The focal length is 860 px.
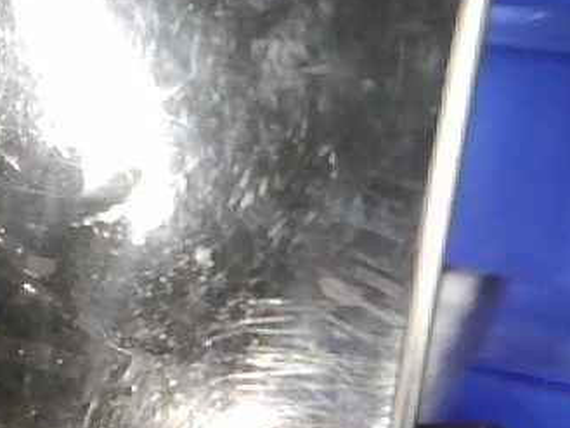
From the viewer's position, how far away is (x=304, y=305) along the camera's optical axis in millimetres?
155

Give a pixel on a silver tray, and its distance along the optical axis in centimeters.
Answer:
(194, 210), 17.0 centimeters

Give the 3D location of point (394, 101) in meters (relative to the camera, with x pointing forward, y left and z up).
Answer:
(0.152, -0.019, 0.020)

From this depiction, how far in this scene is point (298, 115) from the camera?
15.8 cm

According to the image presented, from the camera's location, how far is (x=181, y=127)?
175 millimetres

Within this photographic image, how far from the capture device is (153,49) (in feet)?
0.585

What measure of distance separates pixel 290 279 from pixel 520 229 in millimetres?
351

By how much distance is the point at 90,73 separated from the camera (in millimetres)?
191

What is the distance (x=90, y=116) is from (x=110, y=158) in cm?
1.1

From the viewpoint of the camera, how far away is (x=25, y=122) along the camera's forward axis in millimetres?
197

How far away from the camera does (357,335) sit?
14.7cm

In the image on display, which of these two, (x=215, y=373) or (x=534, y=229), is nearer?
(x=215, y=373)

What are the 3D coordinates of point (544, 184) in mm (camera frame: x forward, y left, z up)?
(461, -143, 16)

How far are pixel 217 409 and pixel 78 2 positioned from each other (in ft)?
0.302

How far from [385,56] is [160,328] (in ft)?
0.224

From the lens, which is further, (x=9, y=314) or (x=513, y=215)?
(x=513, y=215)

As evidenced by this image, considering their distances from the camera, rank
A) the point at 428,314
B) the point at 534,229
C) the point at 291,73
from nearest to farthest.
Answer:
the point at 428,314
the point at 291,73
the point at 534,229

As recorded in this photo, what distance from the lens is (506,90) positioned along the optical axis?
0.434 metres
